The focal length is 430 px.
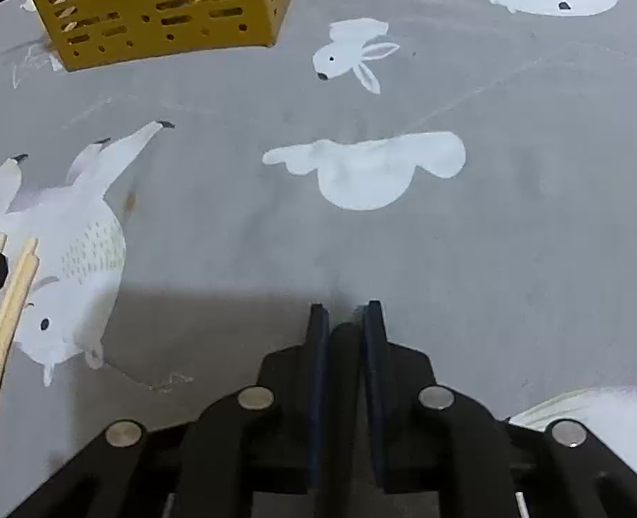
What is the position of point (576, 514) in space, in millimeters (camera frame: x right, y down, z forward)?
(37, 39, 47)

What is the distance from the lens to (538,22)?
19.6 cm

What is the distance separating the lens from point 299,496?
0.110 m

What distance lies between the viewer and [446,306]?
13.1cm

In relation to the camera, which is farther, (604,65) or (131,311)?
(604,65)

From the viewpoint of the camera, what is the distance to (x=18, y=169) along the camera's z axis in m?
0.194

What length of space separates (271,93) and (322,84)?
24 mm

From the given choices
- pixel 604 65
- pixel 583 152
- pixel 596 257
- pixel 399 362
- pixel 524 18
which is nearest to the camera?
pixel 399 362

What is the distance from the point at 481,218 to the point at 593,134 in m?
0.073

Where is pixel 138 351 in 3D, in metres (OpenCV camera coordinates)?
(-0.061, 0.033, 0.137)

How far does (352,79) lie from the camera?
187 millimetres

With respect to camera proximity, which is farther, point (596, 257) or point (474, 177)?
point (474, 177)

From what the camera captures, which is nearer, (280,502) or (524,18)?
(280,502)

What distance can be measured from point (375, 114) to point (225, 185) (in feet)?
0.227

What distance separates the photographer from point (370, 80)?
18.5 cm

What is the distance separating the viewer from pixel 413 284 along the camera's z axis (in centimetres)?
13.6

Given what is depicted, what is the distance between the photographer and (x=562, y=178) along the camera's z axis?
146 millimetres

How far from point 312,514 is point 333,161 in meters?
0.124

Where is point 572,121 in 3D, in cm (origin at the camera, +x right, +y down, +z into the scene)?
(11.1, -5.7, 15.9)

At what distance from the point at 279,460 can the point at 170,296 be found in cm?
9.1

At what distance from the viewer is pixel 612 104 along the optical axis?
0.528 feet

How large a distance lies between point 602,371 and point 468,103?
0.402ft

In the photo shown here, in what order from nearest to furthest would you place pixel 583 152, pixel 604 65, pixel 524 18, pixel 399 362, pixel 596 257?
pixel 399 362, pixel 596 257, pixel 583 152, pixel 604 65, pixel 524 18
